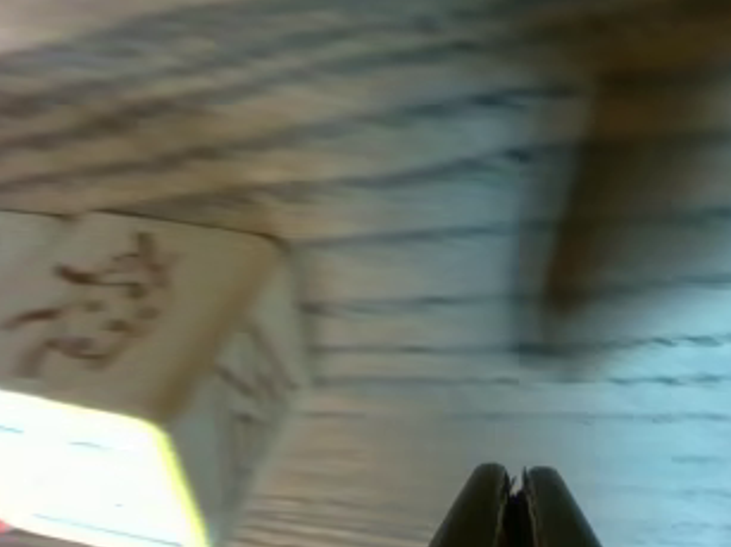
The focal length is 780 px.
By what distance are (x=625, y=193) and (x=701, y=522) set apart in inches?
2.41

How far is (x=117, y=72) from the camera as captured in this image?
3.74 inches

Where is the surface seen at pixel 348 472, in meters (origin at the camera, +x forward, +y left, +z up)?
(0.135, 0.002, -0.033)

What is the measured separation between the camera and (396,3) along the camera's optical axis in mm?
76

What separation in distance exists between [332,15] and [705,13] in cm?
3.7

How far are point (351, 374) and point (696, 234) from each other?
5.6cm

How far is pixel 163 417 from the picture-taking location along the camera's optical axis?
0.278ft

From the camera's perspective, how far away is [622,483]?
0.371ft

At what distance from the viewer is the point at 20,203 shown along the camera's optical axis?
0.116 meters

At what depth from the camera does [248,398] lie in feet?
0.327

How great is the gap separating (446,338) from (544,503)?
0.030 m

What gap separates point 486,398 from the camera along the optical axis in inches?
4.36

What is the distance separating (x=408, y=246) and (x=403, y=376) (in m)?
0.025

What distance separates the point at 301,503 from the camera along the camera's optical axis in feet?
0.482

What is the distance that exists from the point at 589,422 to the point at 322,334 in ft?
0.130

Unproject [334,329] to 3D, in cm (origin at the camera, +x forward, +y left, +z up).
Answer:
(11.2, 0.4, -0.8)

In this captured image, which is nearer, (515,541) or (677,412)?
(515,541)

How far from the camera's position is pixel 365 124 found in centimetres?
8.7

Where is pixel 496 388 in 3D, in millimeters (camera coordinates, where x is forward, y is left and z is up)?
(109, -19, -16)

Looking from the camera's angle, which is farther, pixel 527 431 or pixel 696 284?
pixel 527 431

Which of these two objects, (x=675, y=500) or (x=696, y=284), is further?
(x=675, y=500)
